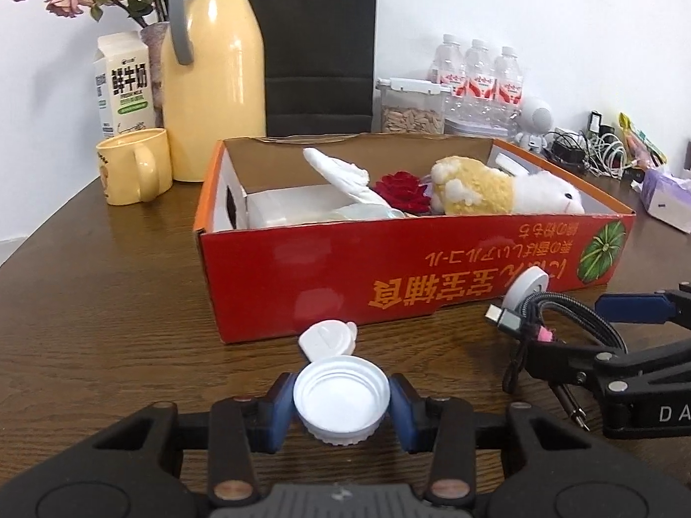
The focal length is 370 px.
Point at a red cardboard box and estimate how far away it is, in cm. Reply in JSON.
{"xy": [396, 277], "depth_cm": 20.3}
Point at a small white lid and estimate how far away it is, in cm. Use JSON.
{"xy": [329, 339], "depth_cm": 19.5}
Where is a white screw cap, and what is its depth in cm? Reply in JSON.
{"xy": [341, 396], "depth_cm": 13.7}
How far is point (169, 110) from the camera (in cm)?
38.8
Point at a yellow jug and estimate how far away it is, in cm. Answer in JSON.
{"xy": [215, 74], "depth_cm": 36.4}
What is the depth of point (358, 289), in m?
0.20
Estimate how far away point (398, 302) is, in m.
0.22
